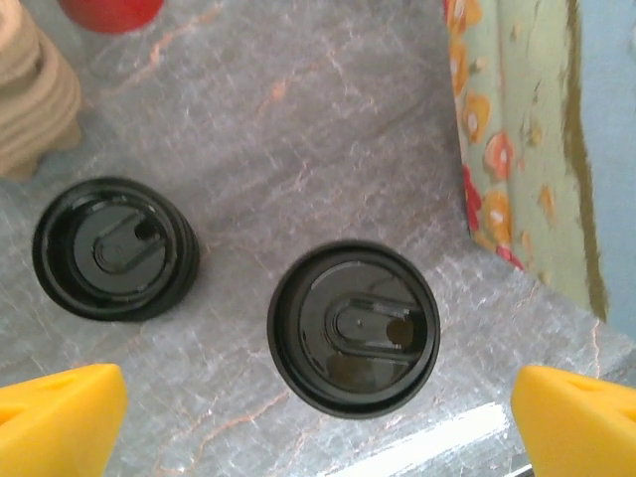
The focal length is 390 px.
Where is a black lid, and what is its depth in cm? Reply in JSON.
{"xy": [354, 317], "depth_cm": 19.0}
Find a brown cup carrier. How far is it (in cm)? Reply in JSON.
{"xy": [41, 91], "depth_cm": 23.2}
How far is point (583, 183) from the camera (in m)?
0.18
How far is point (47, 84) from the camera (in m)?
0.23
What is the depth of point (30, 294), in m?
0.28
